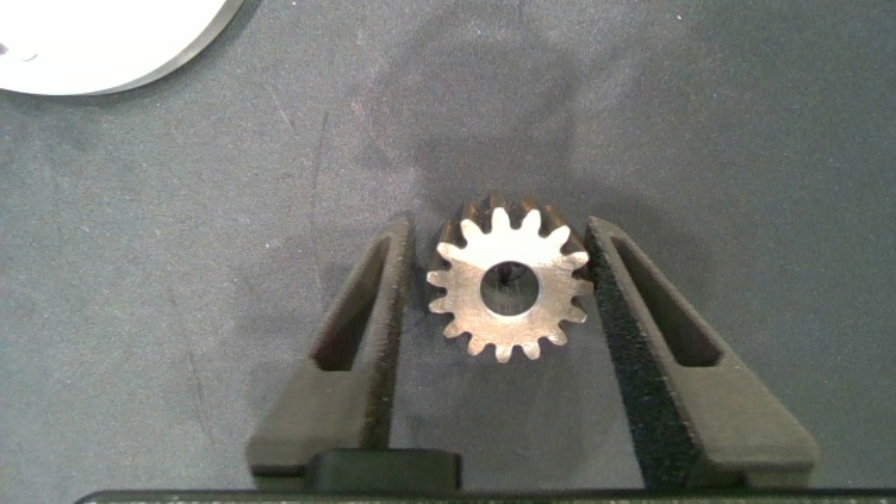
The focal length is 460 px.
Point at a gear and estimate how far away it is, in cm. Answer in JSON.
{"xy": [511, 284], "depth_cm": 12.7}
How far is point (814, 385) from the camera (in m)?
0.146
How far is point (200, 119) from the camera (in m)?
0.132
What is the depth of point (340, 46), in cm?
12.4
